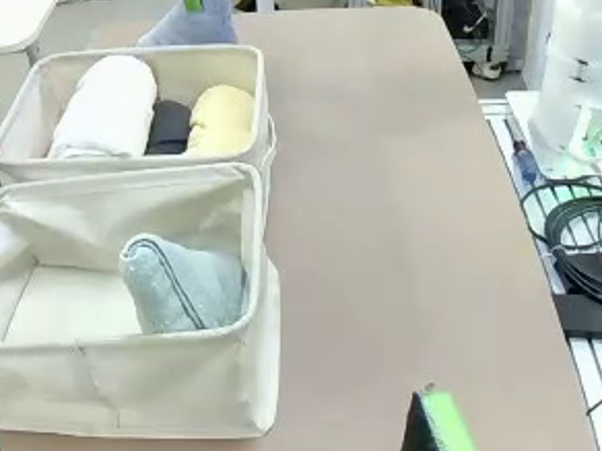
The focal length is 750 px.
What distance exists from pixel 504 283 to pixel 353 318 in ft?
0.547

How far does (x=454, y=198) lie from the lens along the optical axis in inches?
33.86

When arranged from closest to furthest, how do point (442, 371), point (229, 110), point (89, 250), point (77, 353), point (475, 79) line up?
1. point (77, 353)
2. point (442, 371)
3. point (89, 250)
4. point (229, 110)
5. point (475, 79)

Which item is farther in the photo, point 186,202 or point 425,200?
point 425,200

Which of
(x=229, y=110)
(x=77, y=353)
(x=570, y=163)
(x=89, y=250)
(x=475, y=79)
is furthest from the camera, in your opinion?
(x=475, y=79)

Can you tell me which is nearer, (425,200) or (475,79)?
(425,200)

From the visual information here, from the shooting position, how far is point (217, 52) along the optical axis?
0.867 meters

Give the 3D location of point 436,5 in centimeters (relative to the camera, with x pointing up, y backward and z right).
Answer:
(74.1, -245.0, 47.4)

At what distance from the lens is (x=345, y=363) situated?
2.247 ft

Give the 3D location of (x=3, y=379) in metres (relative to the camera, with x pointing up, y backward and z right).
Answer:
(-0.129, -0.570, -0.241)

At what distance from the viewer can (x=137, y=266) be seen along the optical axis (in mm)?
513

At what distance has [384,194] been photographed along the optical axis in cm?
86.6

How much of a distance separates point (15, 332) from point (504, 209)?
55.3 centimetres

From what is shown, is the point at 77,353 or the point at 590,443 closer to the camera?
the point at 77,353

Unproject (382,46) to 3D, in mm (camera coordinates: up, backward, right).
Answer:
(276, -1137, 131)

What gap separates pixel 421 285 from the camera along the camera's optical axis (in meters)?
0.761

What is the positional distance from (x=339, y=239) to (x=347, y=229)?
0.060 ft

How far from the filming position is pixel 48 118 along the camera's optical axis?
2.805 ft

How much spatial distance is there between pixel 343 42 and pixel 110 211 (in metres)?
0.576

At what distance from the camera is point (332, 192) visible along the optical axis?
2.861 ft

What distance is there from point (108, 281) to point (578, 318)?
568mm

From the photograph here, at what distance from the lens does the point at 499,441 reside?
0.620 meters

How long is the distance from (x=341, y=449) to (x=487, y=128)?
51.3 cm
